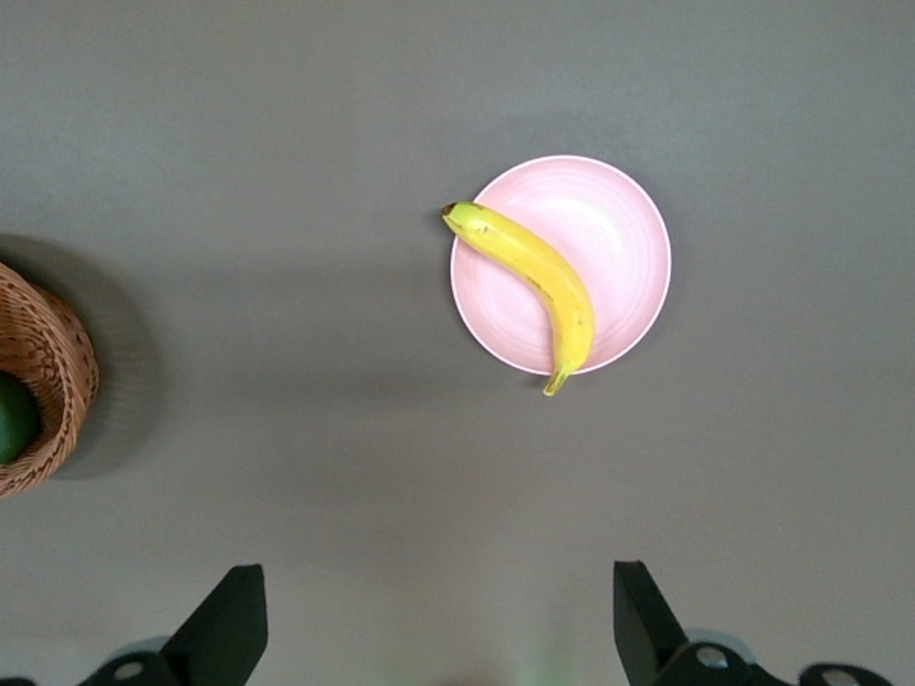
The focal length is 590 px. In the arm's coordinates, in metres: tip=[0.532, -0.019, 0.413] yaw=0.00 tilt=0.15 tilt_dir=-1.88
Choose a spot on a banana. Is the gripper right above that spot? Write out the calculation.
Banana: pixel (533, 281)
Spot straight below the gripper: (481, 313)
Offset right in the image ≈ 0.047 m
Offset up in the image ≈ 0.033 m
Image right, in the arm's axes = (cos(yaw), sin(yaw)) = (cos(0.00), sin(0.00)) = (1.000, 0.000)
Image up, in the arm's axes = (-sin(yaw), cos(yaw)) = (0.000, 1.000)
Move = offset right * image right + offset up * image up = 0.047 * (1.000, 0.000) + 0.033 * (0.000, 1.000) = (0.047, 0.033) m
Target = tip + move = (0.532, -0.019) + (0.047, 0.033) = (0.579, 0.014) m
Distance to move = sqrt(0.047^2 + 0.033^2) = 0.057 m
Lined up (within 0.02 m)? 0.057 >= 0.02, so no
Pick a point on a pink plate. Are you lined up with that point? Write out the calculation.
Pink plate: pixel (620, 242)
Spot straight below the gripper: (481, 313)
Offset right in the image ≈ 0.127 m
Offset up in the image ≈ 0.064 m
Image right, in the arm's axes = (cos(yaw), sin(yaw)) = (cos(0.00), sin(0.00)) = (1.000, 0.000)
Image up, in the arm's axes = (-sin(yaw), cos(yaw)) = (0.000, 1.000)
Move = offset right * image right + offset up * image up = 0.127 * (1.000, 0.000) + 0.064 * (0.000, 1.000) = (0.127, 0.064) m
Target = tip + move = (0.532, -0.019) + (0.127, 0.064) = (0.659, 0.045) m
Distance to move = sqrt(0.127^2 + 0.064^2) = 0.142 m
Lined up (within 0.02 m)? 0.142 >= 0.02, so no
